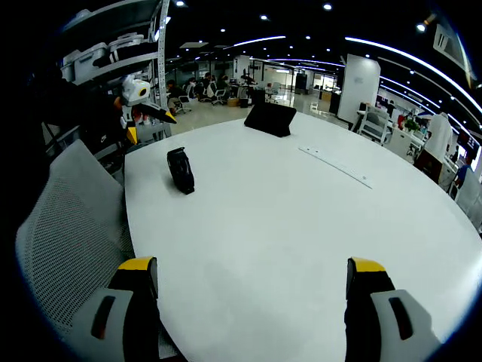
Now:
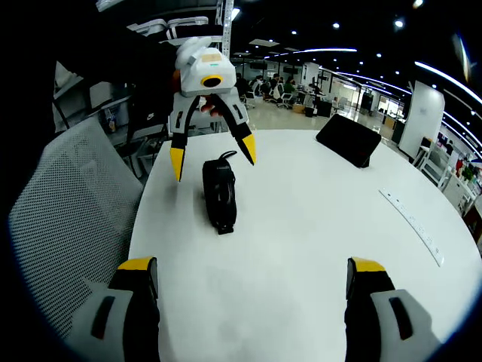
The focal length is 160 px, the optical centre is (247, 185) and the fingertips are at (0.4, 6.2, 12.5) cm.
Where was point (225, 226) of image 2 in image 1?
[189, 187]
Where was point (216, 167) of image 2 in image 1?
[175, 152]
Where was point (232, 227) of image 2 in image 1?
[193, 187]
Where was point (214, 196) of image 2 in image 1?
[178, 168]
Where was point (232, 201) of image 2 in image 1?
[189, 171]
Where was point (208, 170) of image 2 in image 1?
[171, 156]
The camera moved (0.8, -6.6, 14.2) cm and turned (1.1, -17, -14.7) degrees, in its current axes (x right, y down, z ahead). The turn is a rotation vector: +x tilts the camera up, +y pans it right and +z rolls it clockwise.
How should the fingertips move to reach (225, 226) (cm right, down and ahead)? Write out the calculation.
Match in image 1: (189, 187)
Lens distortion: small
Corrected for the turn = (189, 187) rotated by (-1.1, 17, 14.7) degrees = (239, 182)
Shift in y = 182 - 226 = -44 px
Pixels from centre = 182 - 185 = -3 px
Depth = (focal length * move down - pixels from centre * move ahead) / shift = (160 * (-6.6) - (-3) * 14.2) / (-44) = (-1056 - (-42.6)) / (-44) = -1013.4 / (-44) = 23.0 cm
Right of the camera: about -3.2 cm
Down from the camera: about 6.0 cm
Offset = (right, down, depth) - fingertips = (-3.2, 6.0, 23.0) - (0.4, 6.2, 12.5) = (-3.6, -0.2, 10.5) cm
Between the fingers? no
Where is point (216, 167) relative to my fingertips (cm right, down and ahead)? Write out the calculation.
Match in image 1: (175, 152)
Lens distortion: too large to triangulate
Depth by eye: about 22.2 cm
Right of the camera = (x - centre x) * depth / focal length = (216 - 247) * 22.2 / 160 = -4.3 cm
Down from the camera = (y - centre y) * depth / focal length = (167 - 185) * 22.2 / 160 = -2.5 cm
Offset = (right, down, depth) - fingertips = (-4.3, -2.5, 22.2) - (0.4, 6.2, 12.5) = (-4.7, -8.7, 9.7) cm
Between the fingers? no
